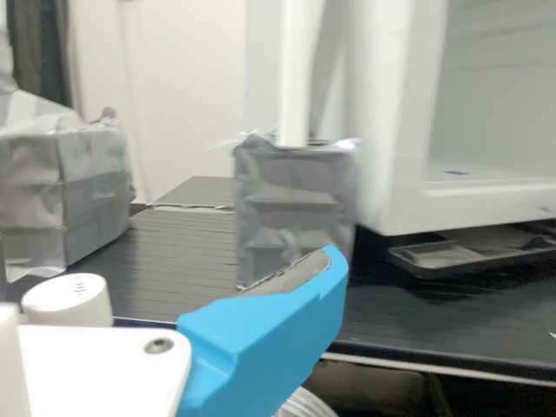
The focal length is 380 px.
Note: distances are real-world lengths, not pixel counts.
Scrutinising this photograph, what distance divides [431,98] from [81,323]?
280mm

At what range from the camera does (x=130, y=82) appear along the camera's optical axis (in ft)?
4.123

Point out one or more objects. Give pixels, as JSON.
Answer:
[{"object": "ribbed clear curve", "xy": [303, 405]}]

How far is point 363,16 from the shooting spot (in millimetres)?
313

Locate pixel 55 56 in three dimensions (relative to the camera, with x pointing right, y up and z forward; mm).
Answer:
(-733, 491, 1241)

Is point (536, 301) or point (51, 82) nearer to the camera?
point (536, 301)

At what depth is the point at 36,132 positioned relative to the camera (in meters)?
0.308

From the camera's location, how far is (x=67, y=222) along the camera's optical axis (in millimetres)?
330

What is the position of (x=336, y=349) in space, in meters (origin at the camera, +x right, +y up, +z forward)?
(0.035, -0.090, 0.242)

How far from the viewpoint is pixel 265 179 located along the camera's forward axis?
285 mm

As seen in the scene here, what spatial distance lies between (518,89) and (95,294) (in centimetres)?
56.1

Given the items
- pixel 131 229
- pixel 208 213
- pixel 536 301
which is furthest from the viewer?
pixel 208 213

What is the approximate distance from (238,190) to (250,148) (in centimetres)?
3.3

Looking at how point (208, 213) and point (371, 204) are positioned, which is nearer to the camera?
point (371, 204)

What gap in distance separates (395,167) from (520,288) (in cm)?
14.9

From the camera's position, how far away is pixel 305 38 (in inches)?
10.63

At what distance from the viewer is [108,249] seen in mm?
381

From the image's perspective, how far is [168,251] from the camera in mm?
383
